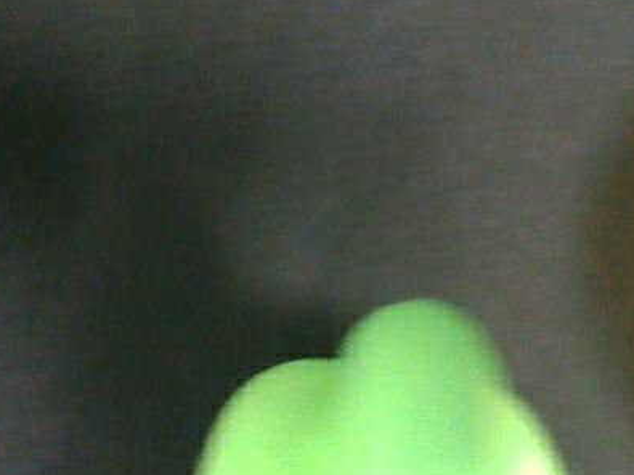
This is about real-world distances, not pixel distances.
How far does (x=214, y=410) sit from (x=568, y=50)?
4.37 inches

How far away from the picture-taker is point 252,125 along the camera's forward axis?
0.705ft

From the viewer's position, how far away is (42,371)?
0.218m

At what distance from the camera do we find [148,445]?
218 mm

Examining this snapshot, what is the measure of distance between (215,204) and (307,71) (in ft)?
0.118

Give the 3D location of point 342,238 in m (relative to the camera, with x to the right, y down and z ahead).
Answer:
(0.006, 0.000, 0.215)

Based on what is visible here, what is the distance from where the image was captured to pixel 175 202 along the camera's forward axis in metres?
0.216

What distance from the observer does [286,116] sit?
215 mm

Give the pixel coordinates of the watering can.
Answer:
(379, 456)

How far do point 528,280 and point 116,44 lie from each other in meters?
0.105

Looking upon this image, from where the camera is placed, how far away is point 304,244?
216 millimetres

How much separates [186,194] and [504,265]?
7.2 cm

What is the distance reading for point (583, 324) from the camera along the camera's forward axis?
21.5cm

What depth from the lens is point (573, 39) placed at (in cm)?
21.3

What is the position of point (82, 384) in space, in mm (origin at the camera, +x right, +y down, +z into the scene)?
(-52, 32, 218)
